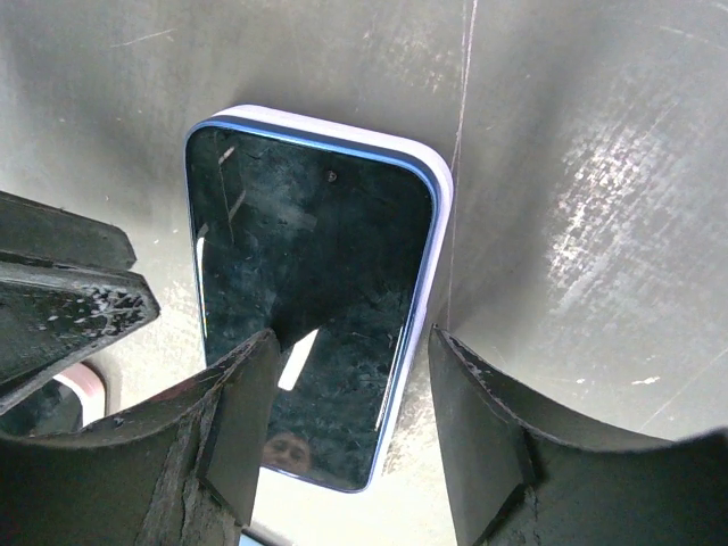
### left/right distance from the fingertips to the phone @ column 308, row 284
1.3 centimetres to the left.

